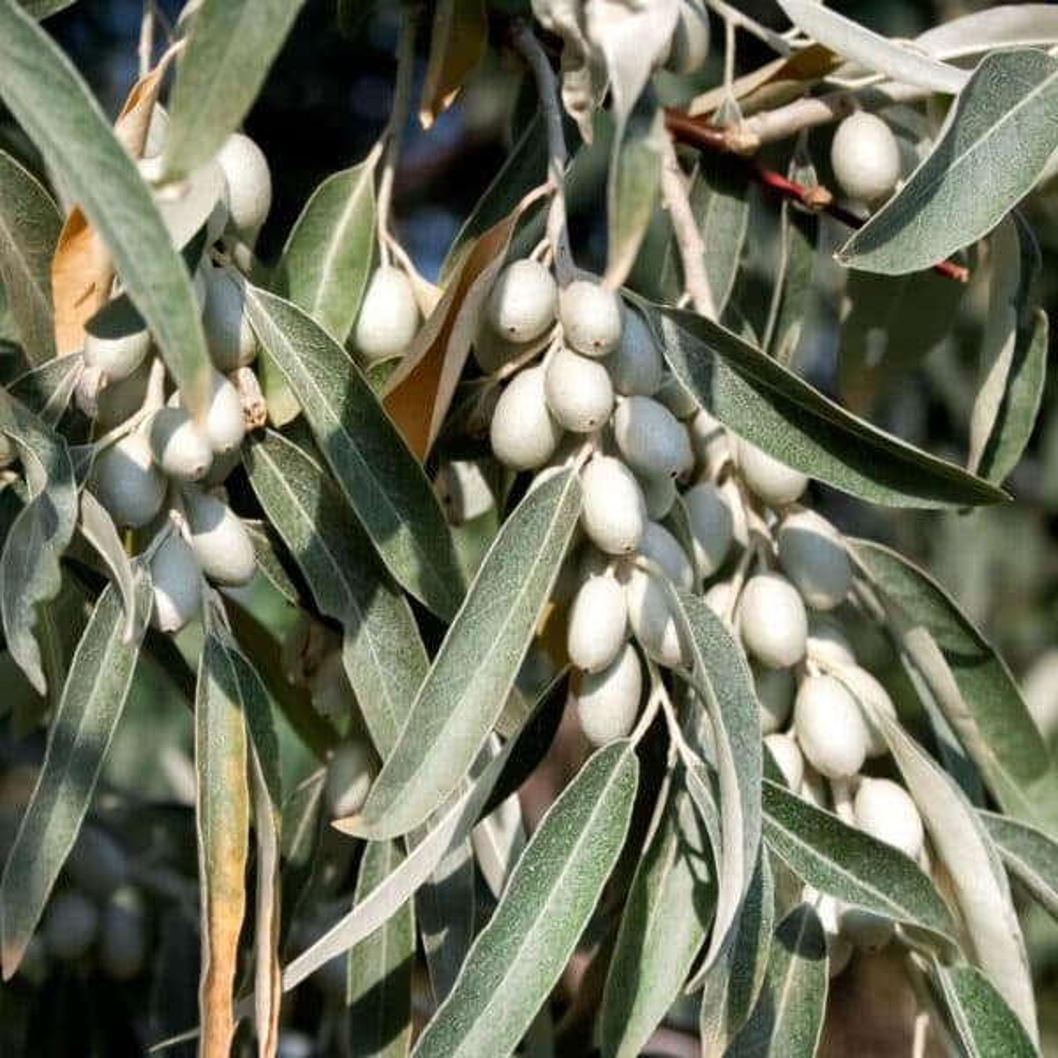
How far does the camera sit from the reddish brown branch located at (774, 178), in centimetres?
45.2 centimetres
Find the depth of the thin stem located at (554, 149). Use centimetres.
39.6 centimetres
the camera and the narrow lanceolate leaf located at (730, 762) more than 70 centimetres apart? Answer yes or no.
no
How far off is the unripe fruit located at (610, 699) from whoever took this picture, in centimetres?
38.3 centimetres
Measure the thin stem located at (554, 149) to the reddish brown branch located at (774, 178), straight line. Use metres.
0.065 metres
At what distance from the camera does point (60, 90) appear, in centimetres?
32.2 centimetres
